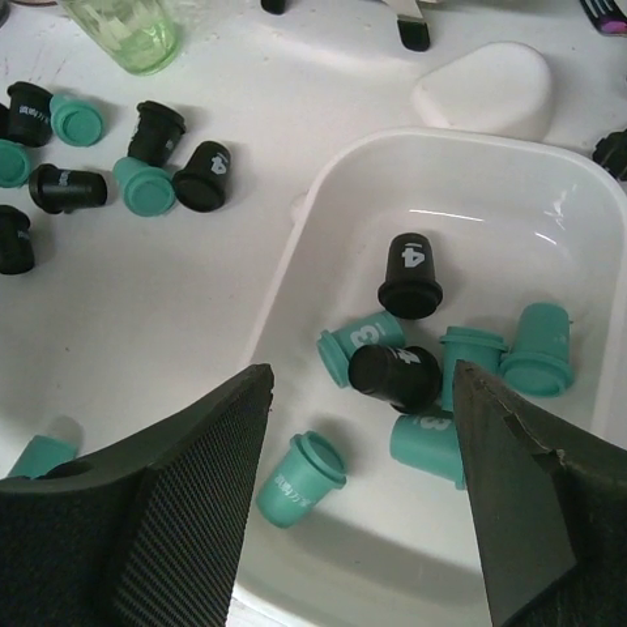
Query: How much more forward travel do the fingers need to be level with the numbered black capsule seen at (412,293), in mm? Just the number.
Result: 109
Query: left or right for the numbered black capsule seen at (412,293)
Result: right
